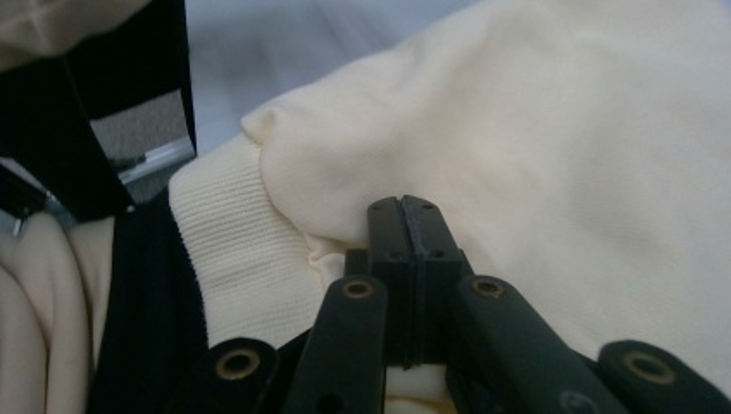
### In this photo, does the ribbed cuff @ <233, 259> lie less than 70 mm from the point the shot was taken from? True or false?
false

### Would you say the point at <719, 171> is behind the point at <321, 61>, depth-wise, from the camera's view? True or false?
false

### Identify the one closer to the camera: the point at <276, 319> or the point at <416, 319>.
point at <416, 319>

### Which of the two, the point at <278, 175> or the point at <216, 47>, is further from the camera?
point at <216, 47>

### What's the range from the camera to the point at <700, 352> (mm)? Just the number.
112

